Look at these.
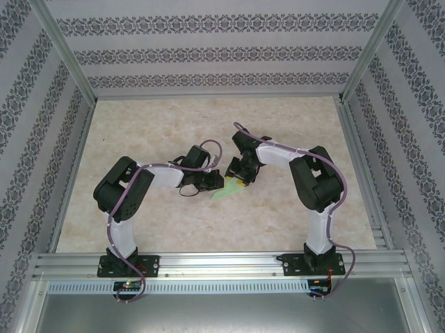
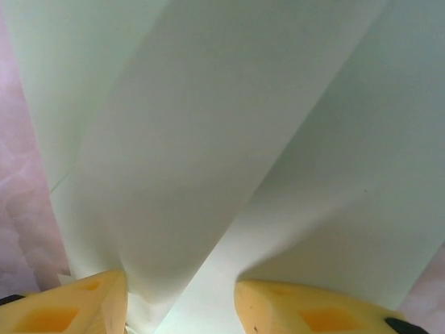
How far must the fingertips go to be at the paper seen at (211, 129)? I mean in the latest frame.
Estimated at 2.1 inches.
